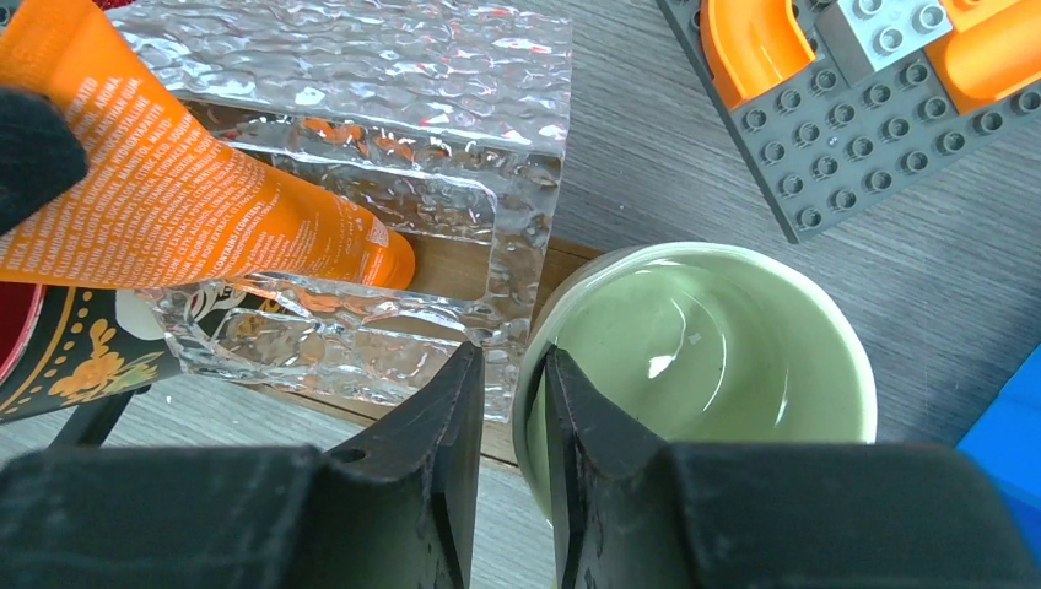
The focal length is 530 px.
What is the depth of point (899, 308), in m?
0.23
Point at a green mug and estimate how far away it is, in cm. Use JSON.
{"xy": [706, 336], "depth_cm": 19.5}
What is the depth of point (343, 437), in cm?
25.6
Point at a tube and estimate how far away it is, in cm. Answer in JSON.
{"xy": [182, 214], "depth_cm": 9.4}
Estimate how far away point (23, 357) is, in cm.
11.8
